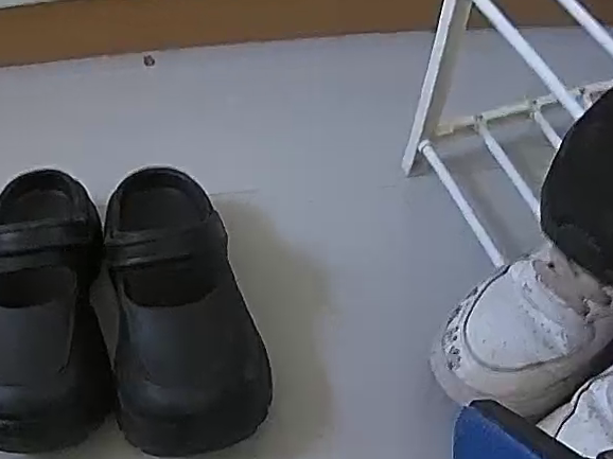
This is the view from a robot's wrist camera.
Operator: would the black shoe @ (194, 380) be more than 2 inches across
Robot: Yes
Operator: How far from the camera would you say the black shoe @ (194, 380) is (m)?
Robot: 0.522
